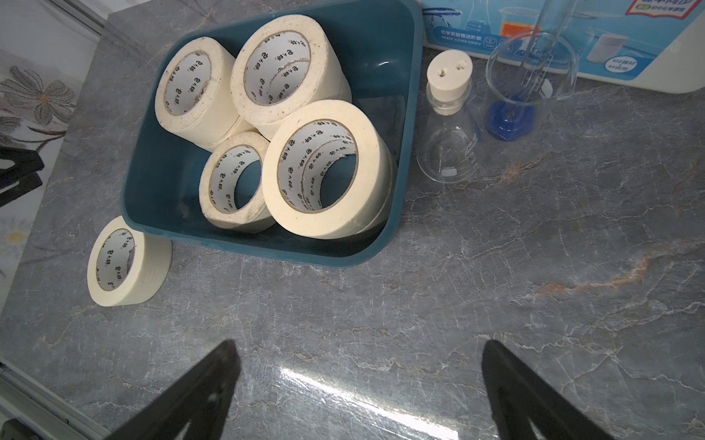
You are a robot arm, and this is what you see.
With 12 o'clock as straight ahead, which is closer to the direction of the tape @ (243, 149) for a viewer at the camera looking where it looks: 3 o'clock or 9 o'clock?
9 o'clock
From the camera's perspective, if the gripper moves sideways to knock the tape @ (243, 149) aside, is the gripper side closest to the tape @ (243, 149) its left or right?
left
